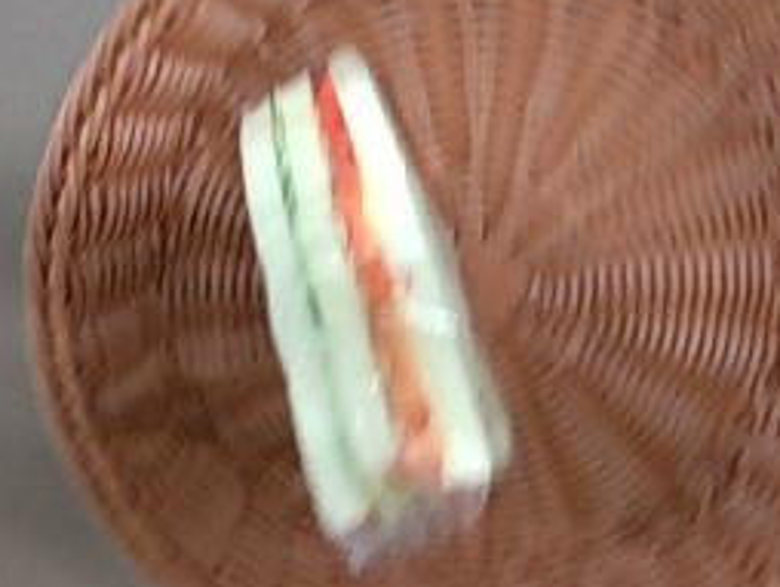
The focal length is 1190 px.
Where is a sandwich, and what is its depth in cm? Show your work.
Location: (366, 315)
Edges: (270, 336), (456, 274)
Size in pixels = √((456 - 270)² + (336 - 274)²) = 196 px
Actual size ≈ 5.7 cm
Distance from the camera = focal length · actual size / size in pixels = 1190 · 5.7 / 196 = 34.6 cm
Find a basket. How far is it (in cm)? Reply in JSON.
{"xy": [744, 192], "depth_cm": 40.1}
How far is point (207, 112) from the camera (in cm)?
40.4
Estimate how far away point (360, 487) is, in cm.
31.4
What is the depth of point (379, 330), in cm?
32.9
